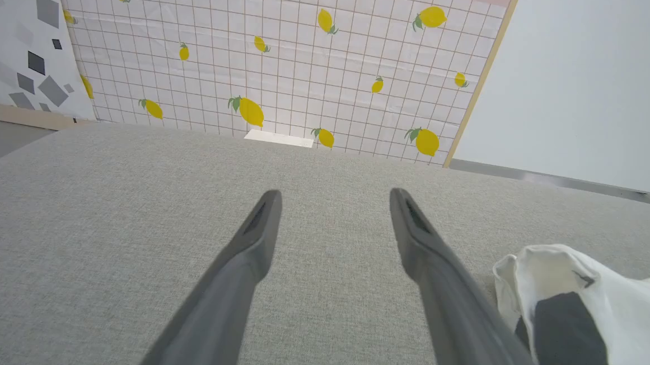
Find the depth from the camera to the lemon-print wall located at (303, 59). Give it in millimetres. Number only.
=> 749
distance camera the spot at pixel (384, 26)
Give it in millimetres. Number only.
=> 691
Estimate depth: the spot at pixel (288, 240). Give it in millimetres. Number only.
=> 238
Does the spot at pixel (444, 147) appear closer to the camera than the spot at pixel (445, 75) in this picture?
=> No
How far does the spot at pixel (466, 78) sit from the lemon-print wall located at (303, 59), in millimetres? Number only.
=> 444
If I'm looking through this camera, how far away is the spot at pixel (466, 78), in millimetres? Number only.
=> 739
